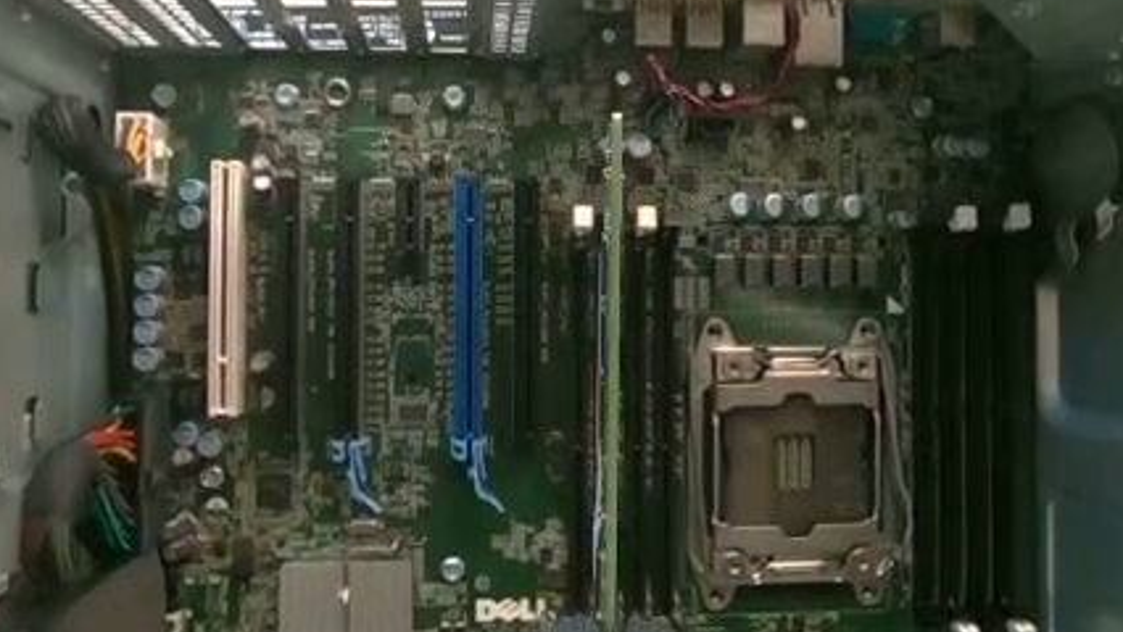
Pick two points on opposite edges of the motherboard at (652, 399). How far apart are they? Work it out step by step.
Actual span ~ 30.5 cm
Edges: (170, 410), (1027, 391)
Span in pixels = sqrt((1027 - 170)**2 + (410 - 391)**2) = 857 px
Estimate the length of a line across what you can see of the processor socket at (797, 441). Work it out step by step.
Actual span ~ 8.3 cm
Edges: (797, 348), (797, 583)
Span in pixels = 583 - 348 = 235 px
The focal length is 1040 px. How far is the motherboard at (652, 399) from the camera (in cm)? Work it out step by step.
Distance = focal length * actual span / span in pixels = 1040 * 30.5 / 857 = 37.0 cm
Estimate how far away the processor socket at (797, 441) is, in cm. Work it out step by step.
Distance = focal length * actual span / span in pixels = 1040 * 8.3 / 235 = 36.7 cm
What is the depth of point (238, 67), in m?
0.362
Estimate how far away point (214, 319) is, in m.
0.344
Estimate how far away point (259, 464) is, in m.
0.357
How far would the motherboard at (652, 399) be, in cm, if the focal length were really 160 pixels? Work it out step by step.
Distance = focal length * actual span / span in pixels = 160 * 30.5 / 857 = 5.7 cm
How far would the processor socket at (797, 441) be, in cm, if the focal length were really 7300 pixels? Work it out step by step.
Distance = focal length * actual span / span in pixels = 7300 * 8.3 / 235 = 257.8 cm
